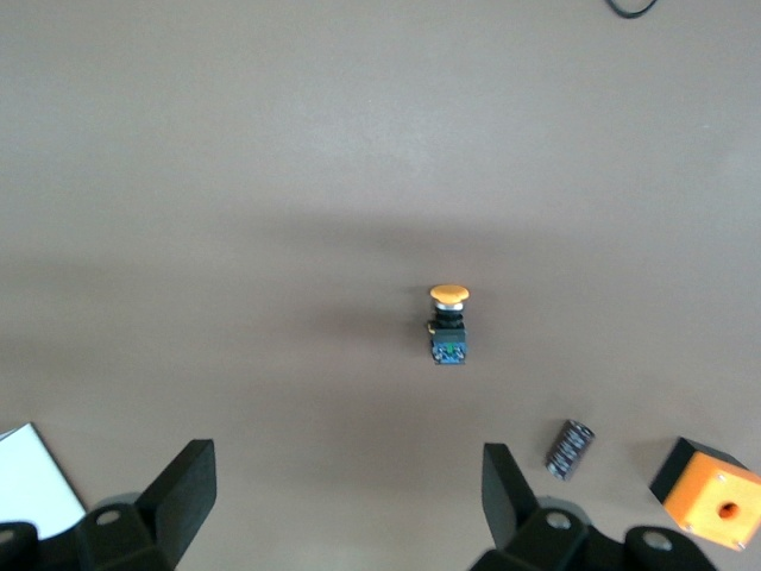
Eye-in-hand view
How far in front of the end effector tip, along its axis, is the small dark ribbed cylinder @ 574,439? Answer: 325 mm
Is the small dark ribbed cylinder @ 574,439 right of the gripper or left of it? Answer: Right
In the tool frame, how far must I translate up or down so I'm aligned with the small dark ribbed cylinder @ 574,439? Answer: Down by 147 mm
